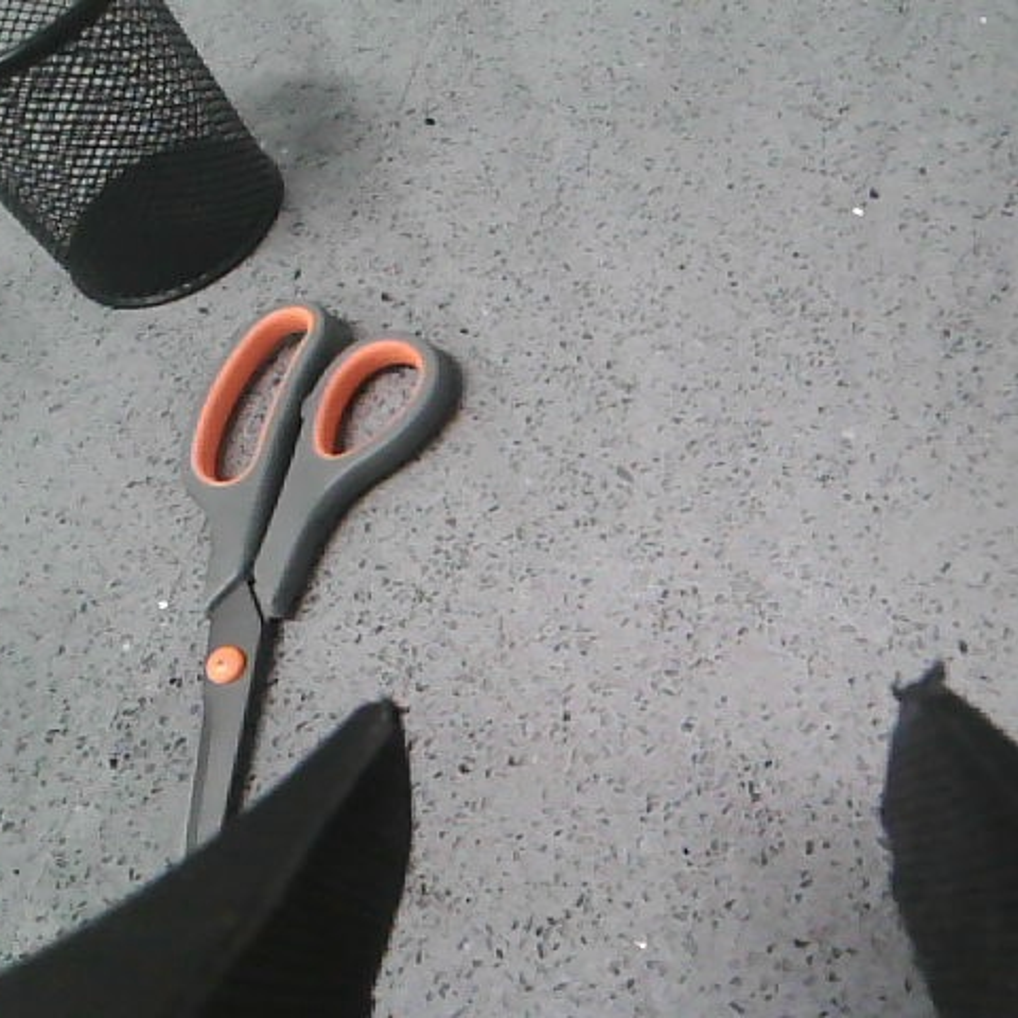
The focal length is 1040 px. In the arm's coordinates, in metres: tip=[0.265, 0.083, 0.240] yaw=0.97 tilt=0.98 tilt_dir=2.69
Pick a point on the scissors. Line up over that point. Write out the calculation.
Scissors: pixel (268, 533)
Spot straight below the gripper: (798, 966)
Error right in the image ≈ -0.134 m
Error up in the image ≈ 0.117 m
Image right, in the arm's axes = (cos(yaw), sin(yaw)) = (cos(0.97), sin(0.97)) = (0.565, 0.825)
Image up, in the arm's axes = (-sin(yaw), cos(yaw)) = (-0.825, 0.565)
Move = error right · image right + error up · image up = -0.134 · (0.565, 0.825) + 0.117 · (-0.825, 0.565) = (-0.172, -0.044) m
New position = tip + move = (0.265, 0.083) + (-0.172, -0.044) = (0.093, 0.039) m
Length of the move = √((-0.172)² + (-0.044)²) = 0.178 m
Lined up before moving (within 0.02 m)? 0.178 ≥ 0.02, so no
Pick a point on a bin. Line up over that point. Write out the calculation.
Bin: pixel (117, 149)
Spot straight below the gripper: (798, 966)
Error right in the image ≈ -0.183 m
Error up in the image ≈ 0.240 m
Image right, in the arm's axes = (cos(yaw), sin(yaw)) = (cos(0.97), sin(0.97)) = (0.565, 0.825)
Image up, in the arm's axes = (-sin(yaw), cos(yaw)) = (-0.825, 0.565)
Move = error right · image right + error up · image up = -0.183 · (0.565, 0.825) + 0.240 · (-0.825, 0.565) = (-0.301, -0.015) m
New position = tip + move = (0.265, 0.083) + (-0.301, -0.015) = (-0.036, 0.068) m
Length of the move = √((-0.301)² + (-0.015)²) = 0.301 m
Lined up before moving (within 0.02 m)? 0.301 ≥ 0.02, so no
